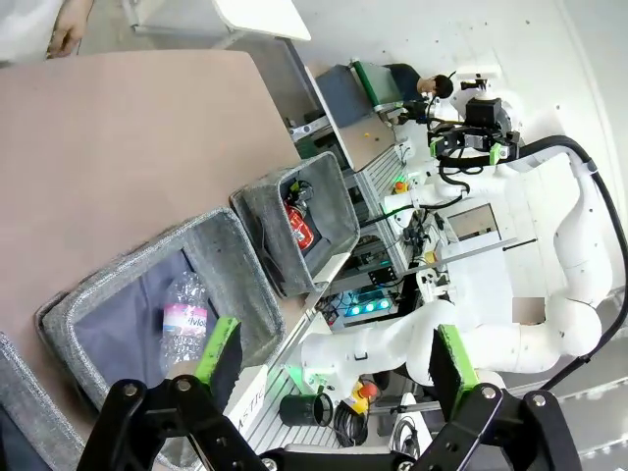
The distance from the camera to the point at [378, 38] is 264.0 cm.
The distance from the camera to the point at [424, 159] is 253.0 cm.
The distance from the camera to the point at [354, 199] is 179.9 cm.
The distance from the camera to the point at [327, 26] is 275.5 cm.
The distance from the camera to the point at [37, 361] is 28.5 cm.
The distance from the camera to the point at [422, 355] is 70.5 cm.
